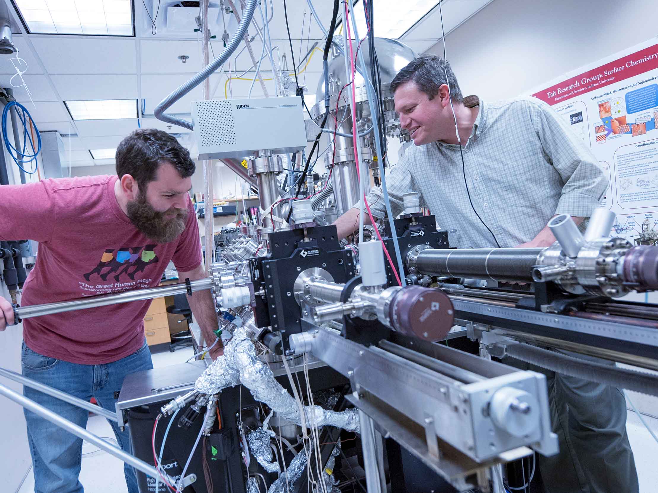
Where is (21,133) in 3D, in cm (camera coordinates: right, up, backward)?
(-278, 102, -398)

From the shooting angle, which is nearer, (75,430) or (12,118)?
(75,430)

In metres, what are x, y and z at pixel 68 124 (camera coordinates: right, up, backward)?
(-2.73, 1.27, -4.63)

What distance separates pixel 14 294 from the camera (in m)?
2.75

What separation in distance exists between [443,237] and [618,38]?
1.86m

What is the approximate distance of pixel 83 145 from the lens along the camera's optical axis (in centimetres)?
554

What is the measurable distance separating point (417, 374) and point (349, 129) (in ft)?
4.42

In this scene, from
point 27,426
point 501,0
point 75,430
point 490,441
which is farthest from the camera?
point 501,0

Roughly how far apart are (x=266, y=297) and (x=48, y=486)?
1.11 m

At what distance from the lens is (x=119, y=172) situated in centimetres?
148

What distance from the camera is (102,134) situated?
16.7ft

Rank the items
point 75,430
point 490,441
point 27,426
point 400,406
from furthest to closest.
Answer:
point 27,426 > point 75,430 > point 400,406 > point 490,441

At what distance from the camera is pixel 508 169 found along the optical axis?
1.58 m

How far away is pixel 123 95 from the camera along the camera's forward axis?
394cm

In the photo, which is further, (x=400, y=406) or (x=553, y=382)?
(x=553, y=382)

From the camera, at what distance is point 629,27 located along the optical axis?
2349 mm

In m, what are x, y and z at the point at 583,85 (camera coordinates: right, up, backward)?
(1.46, 0.93, -2.61)

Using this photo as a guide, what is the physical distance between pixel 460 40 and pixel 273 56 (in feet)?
4.85

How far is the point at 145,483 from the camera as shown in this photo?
1247 mm

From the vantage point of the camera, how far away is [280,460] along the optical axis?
144 centimetres

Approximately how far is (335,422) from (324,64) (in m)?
1.14

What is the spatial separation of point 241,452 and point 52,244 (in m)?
0.89

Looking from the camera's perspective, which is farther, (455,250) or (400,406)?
(455,250)
